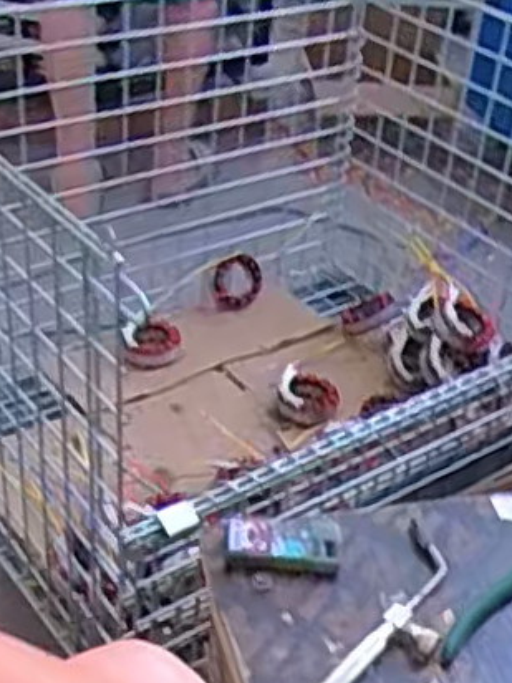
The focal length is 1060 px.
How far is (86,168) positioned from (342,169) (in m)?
0.441

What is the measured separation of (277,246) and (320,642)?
3.977ft

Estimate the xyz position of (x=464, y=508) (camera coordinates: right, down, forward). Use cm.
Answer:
(13.4, 10.7, 67.1)

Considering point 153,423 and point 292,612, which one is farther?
point 153,423

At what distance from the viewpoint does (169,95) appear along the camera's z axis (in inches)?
59.07

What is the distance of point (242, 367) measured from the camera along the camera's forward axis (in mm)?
1561

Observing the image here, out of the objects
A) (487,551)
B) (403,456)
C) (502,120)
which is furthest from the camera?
(502,120)

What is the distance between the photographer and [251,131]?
158.3 centimetres

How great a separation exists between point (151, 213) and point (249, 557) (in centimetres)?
103.1

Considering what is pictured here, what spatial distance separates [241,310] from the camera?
166.1cm

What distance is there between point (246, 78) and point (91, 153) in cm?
27.2

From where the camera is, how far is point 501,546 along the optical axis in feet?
2.106

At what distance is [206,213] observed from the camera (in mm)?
1640

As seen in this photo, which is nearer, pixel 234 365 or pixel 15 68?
pixel 234 365

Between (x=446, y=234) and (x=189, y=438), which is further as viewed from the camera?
(x=446, y=234)

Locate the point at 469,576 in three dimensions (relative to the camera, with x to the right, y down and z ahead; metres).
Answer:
(0.127, 0.139, 0.620)

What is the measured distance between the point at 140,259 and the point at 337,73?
1.344ft

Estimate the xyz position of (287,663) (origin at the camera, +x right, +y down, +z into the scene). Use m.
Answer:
(0.017, 0.172, 0.559)

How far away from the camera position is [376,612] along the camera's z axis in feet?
1.914

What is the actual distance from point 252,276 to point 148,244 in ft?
0.580

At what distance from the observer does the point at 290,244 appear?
68.94 inches

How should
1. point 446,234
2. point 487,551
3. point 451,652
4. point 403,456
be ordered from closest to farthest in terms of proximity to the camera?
1. point 451,652
2. point 487,551
3. point 403,456
4. point 446,234

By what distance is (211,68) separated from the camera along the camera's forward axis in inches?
59.75
